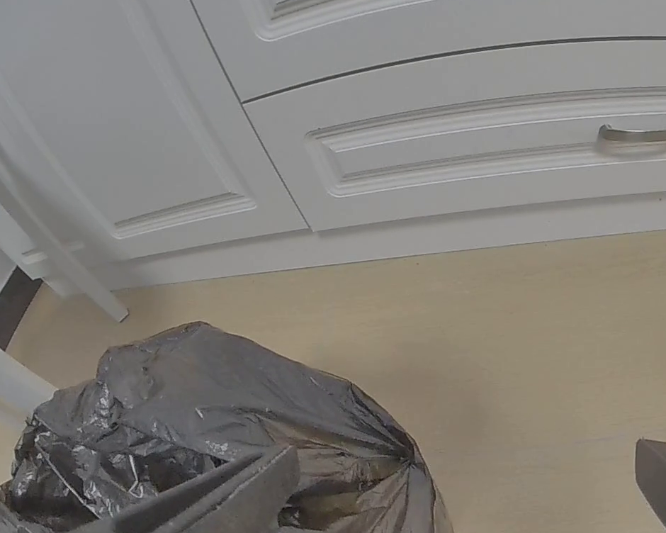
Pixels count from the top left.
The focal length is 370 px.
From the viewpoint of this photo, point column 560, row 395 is 29.6 cm away.
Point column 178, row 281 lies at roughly 67.5 cm from the camera.
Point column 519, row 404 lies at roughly 31.1 cm from the camera.
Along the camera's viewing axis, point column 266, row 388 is 13.8 cm out.
